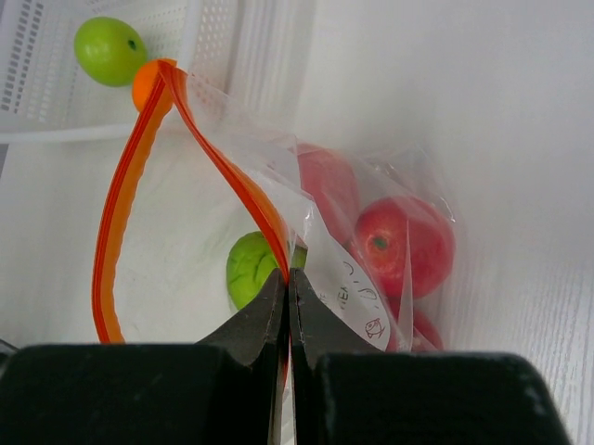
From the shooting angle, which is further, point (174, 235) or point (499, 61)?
point (174, 235)

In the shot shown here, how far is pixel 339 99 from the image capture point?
362 millimetres

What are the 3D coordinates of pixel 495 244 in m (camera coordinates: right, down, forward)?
(0.156, 0.015, 0.284)

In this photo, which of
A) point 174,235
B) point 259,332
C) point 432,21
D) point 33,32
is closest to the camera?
point 259,332

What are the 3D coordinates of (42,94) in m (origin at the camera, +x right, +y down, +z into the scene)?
(-0.369, -0.191, 0.520)

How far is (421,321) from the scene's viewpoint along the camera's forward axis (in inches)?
11.52

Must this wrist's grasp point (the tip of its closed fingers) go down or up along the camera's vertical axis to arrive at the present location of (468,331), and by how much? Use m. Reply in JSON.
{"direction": "down", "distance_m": 0.063}

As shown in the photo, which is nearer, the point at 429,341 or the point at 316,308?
the point at 316,308

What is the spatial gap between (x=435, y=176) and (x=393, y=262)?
108 mm

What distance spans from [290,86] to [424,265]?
0.244 meters

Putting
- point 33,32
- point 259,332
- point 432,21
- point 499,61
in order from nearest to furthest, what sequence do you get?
point 259,332, point 499,61, point 432,21, point 33,32

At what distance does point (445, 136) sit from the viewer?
1.025 feet

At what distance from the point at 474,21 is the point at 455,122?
0.093 metres

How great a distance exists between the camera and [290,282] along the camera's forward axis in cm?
12.5

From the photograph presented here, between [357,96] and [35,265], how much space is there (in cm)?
52.8

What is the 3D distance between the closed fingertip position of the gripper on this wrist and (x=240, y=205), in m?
0.256

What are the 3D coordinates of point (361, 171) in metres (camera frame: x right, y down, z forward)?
(0.058, -0.049, 0.329)

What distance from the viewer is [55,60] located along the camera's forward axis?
1.742ft

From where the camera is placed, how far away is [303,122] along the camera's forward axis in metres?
0.376

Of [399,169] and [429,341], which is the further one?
[399,169]

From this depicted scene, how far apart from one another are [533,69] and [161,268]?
0.420 metres

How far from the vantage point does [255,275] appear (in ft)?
0.826

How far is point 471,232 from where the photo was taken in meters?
0.292

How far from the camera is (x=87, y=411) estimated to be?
0.030 metres

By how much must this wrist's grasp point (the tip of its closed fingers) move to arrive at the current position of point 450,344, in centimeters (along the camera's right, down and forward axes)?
(12.6, 7.4, 13.8)

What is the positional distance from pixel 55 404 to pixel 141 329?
1.473ft

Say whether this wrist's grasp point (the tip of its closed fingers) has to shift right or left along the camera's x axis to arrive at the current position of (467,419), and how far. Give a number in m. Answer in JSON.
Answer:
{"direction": "right", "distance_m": 0.018}
